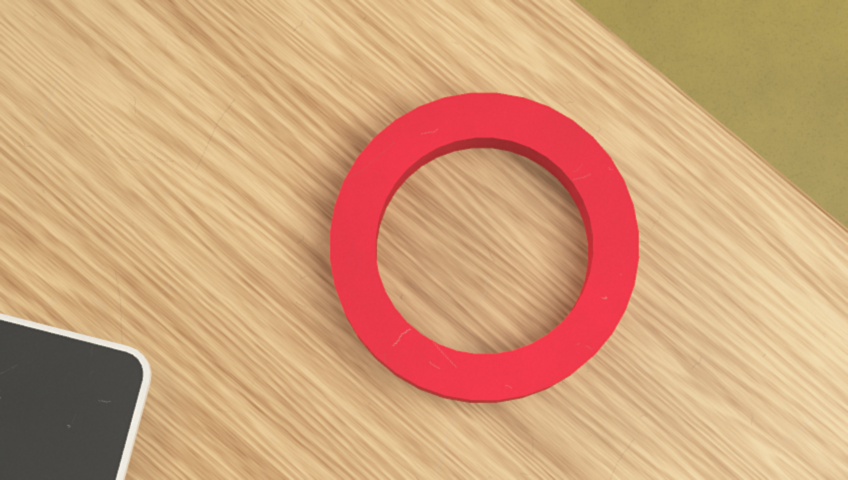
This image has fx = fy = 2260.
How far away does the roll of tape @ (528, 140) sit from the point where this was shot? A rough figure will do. 0.79 m
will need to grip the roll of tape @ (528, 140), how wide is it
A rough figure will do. 0.11 m
